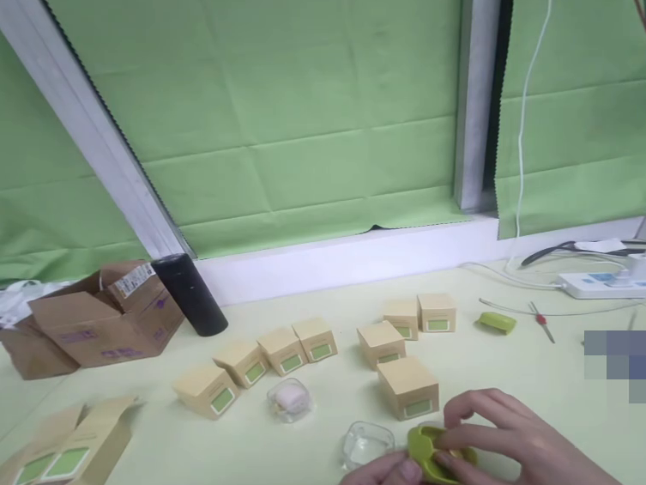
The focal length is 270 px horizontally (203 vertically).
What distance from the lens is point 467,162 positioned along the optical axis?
2.147 feet

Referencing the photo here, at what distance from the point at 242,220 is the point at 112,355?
454mm

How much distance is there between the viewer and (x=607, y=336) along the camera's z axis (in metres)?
0.40

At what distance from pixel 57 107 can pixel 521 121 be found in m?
0.85

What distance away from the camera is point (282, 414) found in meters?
0.32

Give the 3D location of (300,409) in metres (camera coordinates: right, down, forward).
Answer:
(-0.028, 0.277, 0.321)

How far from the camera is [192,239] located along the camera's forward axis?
69.7 cm

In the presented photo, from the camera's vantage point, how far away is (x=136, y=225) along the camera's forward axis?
0.61m

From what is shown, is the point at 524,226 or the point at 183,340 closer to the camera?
the point at 183,340

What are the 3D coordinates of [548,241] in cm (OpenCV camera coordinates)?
(55.2, -0.1, 69.1)

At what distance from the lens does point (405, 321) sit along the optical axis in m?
0.43

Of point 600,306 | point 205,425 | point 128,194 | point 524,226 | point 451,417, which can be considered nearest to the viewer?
point 451,417

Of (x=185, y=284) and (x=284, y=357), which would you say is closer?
(x=284, y=357)

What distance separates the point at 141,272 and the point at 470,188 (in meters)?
0.77

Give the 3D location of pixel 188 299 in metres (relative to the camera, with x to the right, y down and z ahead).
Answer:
(-0.254, 0.142, 0.499)

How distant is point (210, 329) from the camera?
0.54 meters

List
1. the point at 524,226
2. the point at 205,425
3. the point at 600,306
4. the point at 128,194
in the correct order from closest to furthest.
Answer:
1. the point at 205,425
2. the point at 600,306
3. the point at 128,194
4. the point at 524,226

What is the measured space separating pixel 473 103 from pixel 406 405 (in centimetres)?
71.3

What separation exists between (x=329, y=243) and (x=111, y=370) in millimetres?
540

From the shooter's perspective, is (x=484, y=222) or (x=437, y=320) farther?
(x=484, y=222)

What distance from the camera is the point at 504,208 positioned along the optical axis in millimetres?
640

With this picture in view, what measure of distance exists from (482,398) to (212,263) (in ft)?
1.93

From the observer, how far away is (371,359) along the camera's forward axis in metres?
0.39
